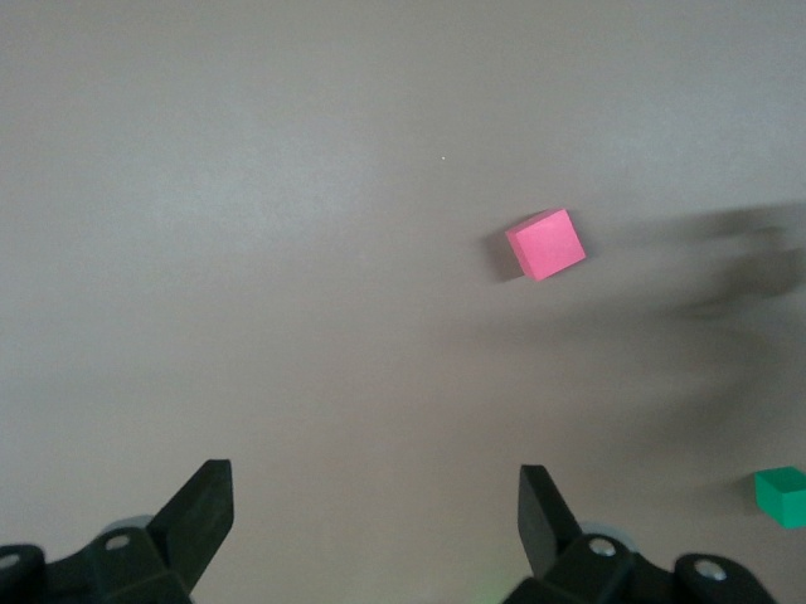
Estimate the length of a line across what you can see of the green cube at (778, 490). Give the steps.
Real span ≈ 7.0 cm
Edge pixels: (778, 468), (778, 525)
Apparent span = 525 - 468 = 57 px
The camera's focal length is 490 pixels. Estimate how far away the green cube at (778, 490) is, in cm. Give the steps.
Depth = focal length * real span / apparent span = 490 * 7.0 / 57 = 60.2 cm
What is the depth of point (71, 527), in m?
0.672
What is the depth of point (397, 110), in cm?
56.2
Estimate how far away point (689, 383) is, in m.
0.617
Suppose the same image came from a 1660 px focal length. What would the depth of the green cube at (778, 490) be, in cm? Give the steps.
Depth = focal length * real span / apparent span = 1660 * 7.0 / 57 = 203.9 cm
